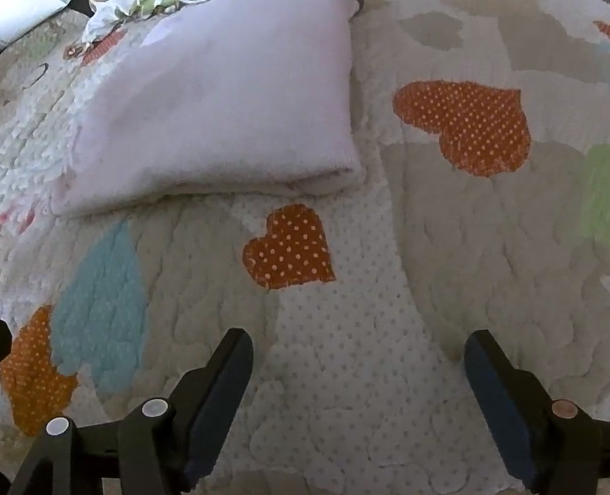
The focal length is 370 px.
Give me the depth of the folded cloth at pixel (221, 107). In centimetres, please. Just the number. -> 16.9
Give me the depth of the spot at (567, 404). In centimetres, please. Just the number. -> 6.3
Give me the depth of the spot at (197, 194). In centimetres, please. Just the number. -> 19.1
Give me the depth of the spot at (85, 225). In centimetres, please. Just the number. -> 20.8
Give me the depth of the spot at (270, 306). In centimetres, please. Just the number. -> 14.6
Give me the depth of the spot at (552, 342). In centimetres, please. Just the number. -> 11.0
